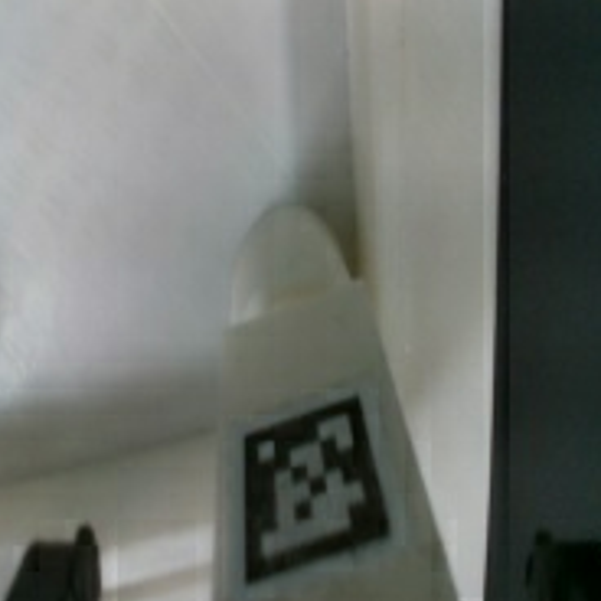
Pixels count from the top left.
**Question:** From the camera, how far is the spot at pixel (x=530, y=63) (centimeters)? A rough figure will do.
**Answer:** 14 centimeters

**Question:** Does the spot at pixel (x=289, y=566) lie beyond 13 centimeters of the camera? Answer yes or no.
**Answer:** no

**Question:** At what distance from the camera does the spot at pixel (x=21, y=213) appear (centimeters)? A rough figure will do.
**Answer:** 13 centimeters

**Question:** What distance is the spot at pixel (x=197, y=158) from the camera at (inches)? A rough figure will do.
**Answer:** 5 inches

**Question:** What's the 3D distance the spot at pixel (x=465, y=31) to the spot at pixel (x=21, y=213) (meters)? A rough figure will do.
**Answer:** 0.11 meters

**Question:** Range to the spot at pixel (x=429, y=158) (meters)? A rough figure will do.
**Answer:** 0.11 meters

